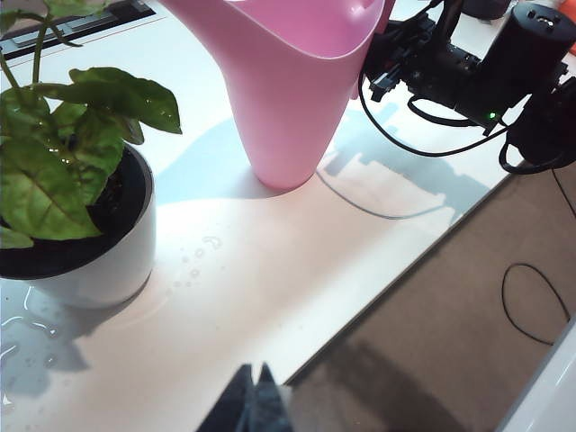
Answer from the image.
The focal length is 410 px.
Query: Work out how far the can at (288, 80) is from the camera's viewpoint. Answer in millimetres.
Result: Relative to the camera, the can at (288, 80) sits at a depth of 326 millimetres.
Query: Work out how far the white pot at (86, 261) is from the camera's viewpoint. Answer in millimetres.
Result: Relative to the camera, the white pot at (86, 261) sits at a depth of 280 millimetres.
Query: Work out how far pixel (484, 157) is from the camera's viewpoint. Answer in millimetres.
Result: Relative to the camera, pixel (484, 157) sits at a depth of 586 millimetres.
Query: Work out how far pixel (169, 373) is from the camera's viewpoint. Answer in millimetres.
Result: Relative to the camera, pixel (169, 373) sits at a depth of 364 millimetres.
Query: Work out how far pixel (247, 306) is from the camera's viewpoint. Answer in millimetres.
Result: Relative to the camera, pixel (247, 306) sits at a depth of 409 millimetres.
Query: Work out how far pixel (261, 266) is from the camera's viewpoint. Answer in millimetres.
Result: Relative to the camera, pixel (261, 266) sits at a depth of 437 millimetres.
